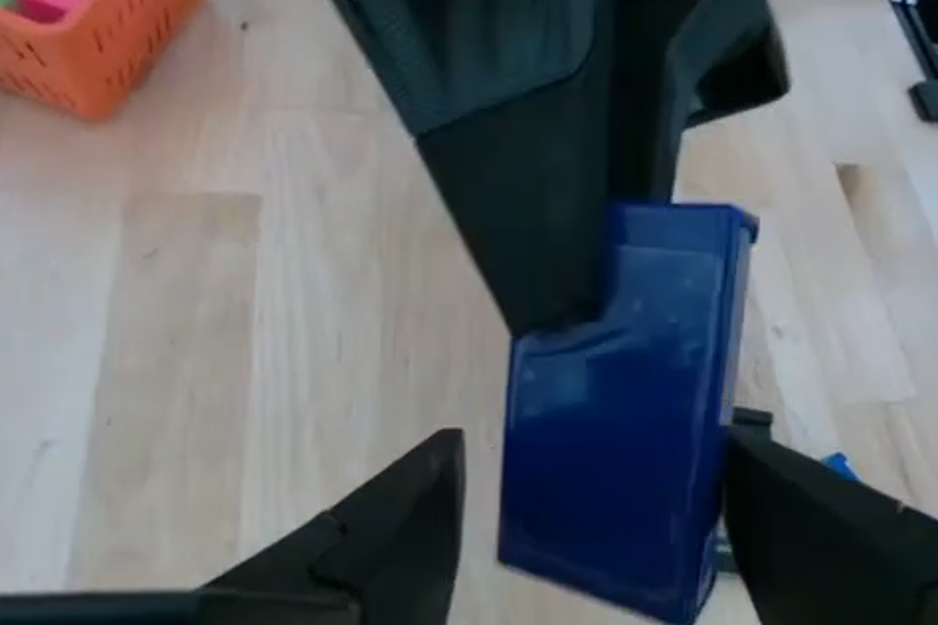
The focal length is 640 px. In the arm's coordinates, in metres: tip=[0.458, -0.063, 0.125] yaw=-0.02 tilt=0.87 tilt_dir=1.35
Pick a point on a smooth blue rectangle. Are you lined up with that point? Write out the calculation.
Smooth blue rectangle: pixel (632, 402)
Where the gripper would land if lowered straight down: (587, 448)
Gap right in the image ≈ -0.001 m
Gap up in the image ≈ -0.001 m
Image right, in the arm's axes = (cos(yaw), sin(yaw)) = (cos(-0.02), sin(-0.02)) = (1.000, -0.020)
Image up, in the arm's axes = (-sin(yaw), cos(yaw)) = (0.020, 1.000)
Move = gap right × image right + gap up × image up = -0.001 × (1.000, -0.020) + (-0.001) × (0.020, 1.000) = (-0.001, -0.001) m
New position = tip + move = (0.458, -0.063) + (-0.001, -0.001) = (0.457, -0.064) m
Distance to move = √((-0.001)² + (-0.001)²) = 0.001 m
Lined up (within 0.02 m)? 0.001 < 0.02, so yes
